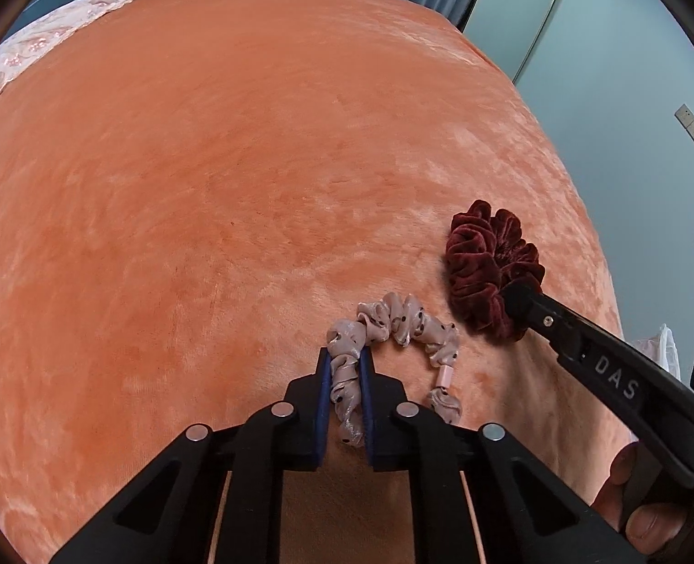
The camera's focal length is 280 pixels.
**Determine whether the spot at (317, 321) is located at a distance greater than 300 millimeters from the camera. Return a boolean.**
False

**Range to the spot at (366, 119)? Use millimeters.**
203 millimeters.

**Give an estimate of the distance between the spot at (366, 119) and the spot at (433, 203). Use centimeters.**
9.4 centimeters.

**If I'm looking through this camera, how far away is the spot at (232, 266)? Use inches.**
5.1 inches.

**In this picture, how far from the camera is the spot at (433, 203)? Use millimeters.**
179 millimeters.

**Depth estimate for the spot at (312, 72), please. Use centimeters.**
22.3 centimeters.

